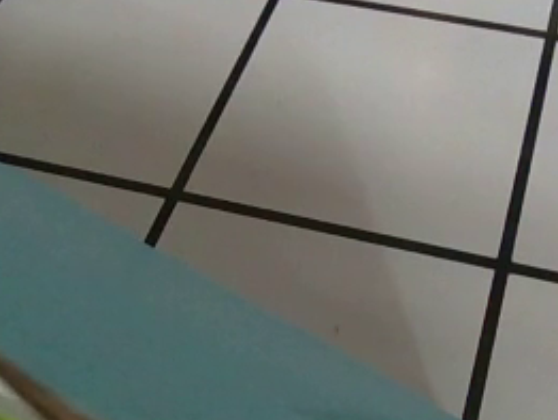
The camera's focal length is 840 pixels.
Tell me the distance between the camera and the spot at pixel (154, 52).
About 30.0 cm.
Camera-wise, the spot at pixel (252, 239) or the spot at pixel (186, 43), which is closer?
The spot at pixel (252, 239) is nearer the lens.
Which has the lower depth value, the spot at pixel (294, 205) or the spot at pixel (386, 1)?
The nearer one is the spot at pixel (294, 205).
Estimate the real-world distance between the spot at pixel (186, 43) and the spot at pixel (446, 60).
They're about 9.0 cm apart.
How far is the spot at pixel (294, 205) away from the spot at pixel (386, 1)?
Just about 9.8 cm.
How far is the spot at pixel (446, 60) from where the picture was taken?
Close to 28.6 cm.
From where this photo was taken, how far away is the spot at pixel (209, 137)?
It's roughly 27.2 cm from the lens.
